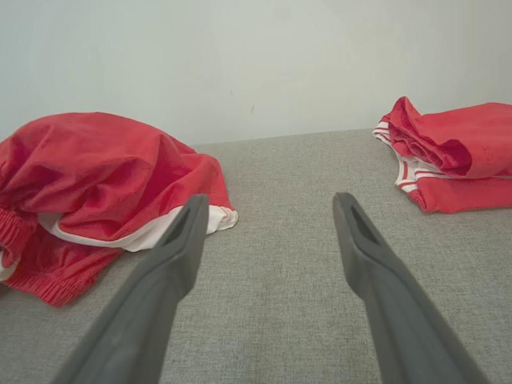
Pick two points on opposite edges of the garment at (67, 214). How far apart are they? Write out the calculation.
Actual size ≈ 11.7 cm
Edges: (26, 125), (97, 277)
Size in the image = √((97 − 26)² + (277 − 125)²) = 168 px
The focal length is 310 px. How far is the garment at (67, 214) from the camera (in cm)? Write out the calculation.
Depth = focal length × actual size ÷ size in the image = 310 × 11.7 ÷ 168 = 21.6 cm
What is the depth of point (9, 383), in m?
0.179
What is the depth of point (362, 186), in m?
0.292
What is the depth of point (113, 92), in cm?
59.6
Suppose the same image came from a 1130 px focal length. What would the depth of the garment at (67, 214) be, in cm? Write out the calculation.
Depth = focal length × actual size ÷ size in the image = 1130 × 11.7 ÷ 168 = 78.7 cm
